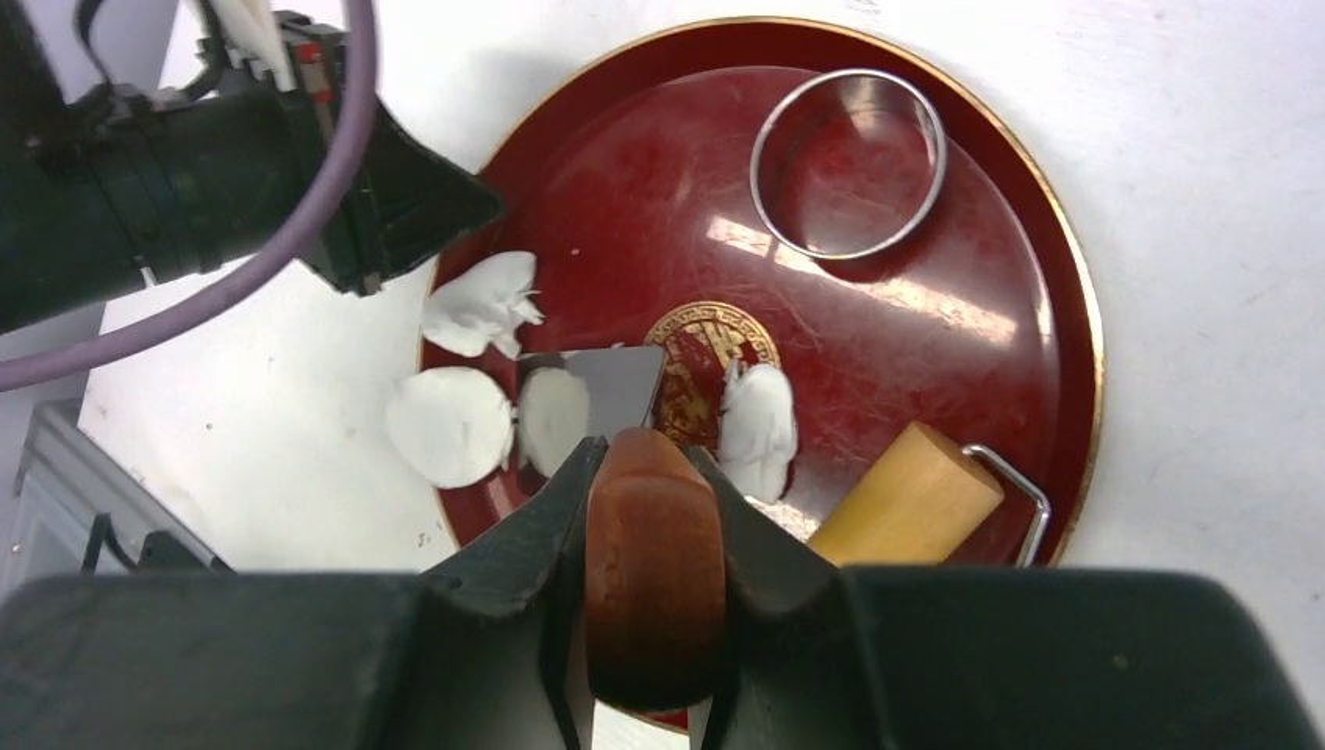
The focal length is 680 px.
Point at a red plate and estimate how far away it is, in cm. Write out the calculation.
Position in the image: (941, 335)
Edge pixels: (544, 102), (1099, 421)
Size in the image = sqrt((1099 - 544)^2 + (421 - 102)^2) = 640 px
Actual size ≈ 26.9 cm
Depth = focal length * actual size / size in the image = 680 * 26.9 / 640 = 28.6 cm
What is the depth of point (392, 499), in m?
0.396
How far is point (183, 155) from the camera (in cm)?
22.3
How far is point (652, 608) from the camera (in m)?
0.078
